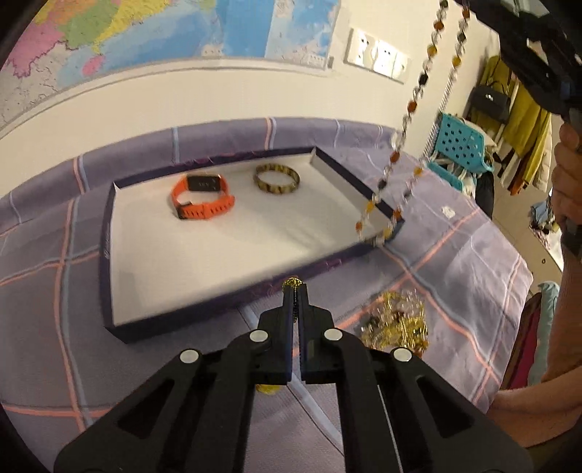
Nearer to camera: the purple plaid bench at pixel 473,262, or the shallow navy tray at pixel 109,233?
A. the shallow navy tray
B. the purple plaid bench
A. the shallow navy tray
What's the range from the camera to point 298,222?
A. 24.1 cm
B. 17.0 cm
A. 24.1 cm
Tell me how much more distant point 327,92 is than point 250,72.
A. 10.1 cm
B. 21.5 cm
A. 10.1 cm
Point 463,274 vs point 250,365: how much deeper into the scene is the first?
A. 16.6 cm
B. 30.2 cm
A. 16.6 cm
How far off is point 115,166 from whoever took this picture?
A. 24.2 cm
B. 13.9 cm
A. 24.2 cm
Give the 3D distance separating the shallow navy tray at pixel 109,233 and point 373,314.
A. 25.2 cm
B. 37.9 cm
A. 25.2 cm
